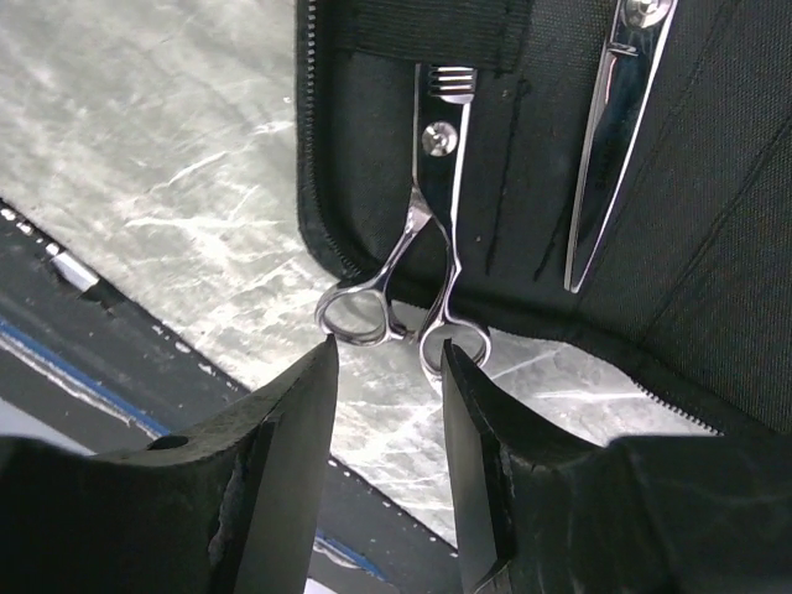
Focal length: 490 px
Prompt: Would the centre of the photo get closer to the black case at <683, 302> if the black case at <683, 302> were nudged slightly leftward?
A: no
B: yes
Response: B

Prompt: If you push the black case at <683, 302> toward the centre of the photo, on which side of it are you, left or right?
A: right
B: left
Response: A

